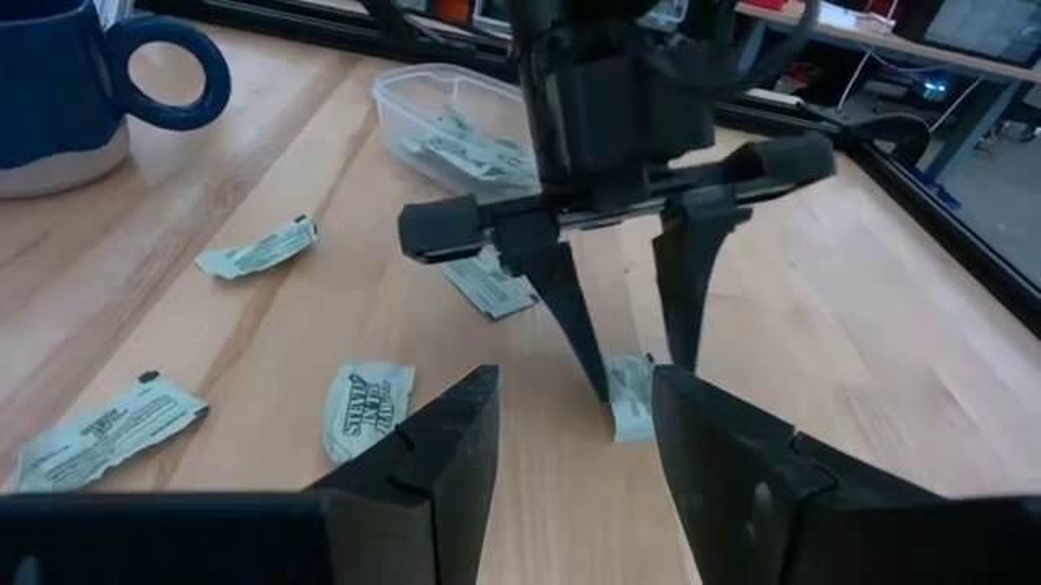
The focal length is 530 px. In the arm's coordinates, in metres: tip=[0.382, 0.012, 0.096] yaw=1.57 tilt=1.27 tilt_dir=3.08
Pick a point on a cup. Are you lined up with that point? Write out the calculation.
Cup: at (70, 95)
Spot straight below the gripper: below the image
Error right in the image: about -0.236 m
Error up in the image: about 0.198 m
Image right, in the arm's axes = (cos(yaw), sin(yaw)) = (cos(1.57), sin(1.57)) = (0.001, 1.000)
Image up, in the arm's axes = (-sin(yaw), cos(yaw)) = (-1.000, 0.001)
Move = error right * image right + error up * image up = -0.236 * (0.001, 1.000) + 0.198 * (-1.000, 0.001) = (-0.198, -0.236) m
Goal = tip + move = (0.382, 0.012) + (-0.198, -0.236) = (0.184, -0.224) m
Length of the move = sqrt((-0.198)^2 + (-0.236)^2) = 0.308 m
Lined up (within 0.02 m)? 0.308 >= 0.02, so no
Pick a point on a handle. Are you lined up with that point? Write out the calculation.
Handle: at (139, 31)
Spot straight below the gripper: below the image
Error right in the image: about -0.223 m
Error up in the image: about 0.243 m
Image right, in the arm's axes = (cos(yaw), sin(yaw)) = (cos(1.57), sin(1.57)) = (0.001, 1.000)
Image up, in the arm's axes = (-sin(yaw), cos(yaw)) = (-1.000, 0.001)
Move = error right * image right + error up * image up = -0.223 * (0.001, 1.000) + 0.243 * (-1.000, 0.001) = (-0.243, -0.223) m
Goal = tip + move = (0.382, 0.012) + (-0.243, -0.223) = (0.139, -0.211) m
Length of the move = sqrt((-0.243)^2 + (-0.223)^2) = 0.330 m
Lined up (within 0.02 m)? 0.330 >= 0.02, so no
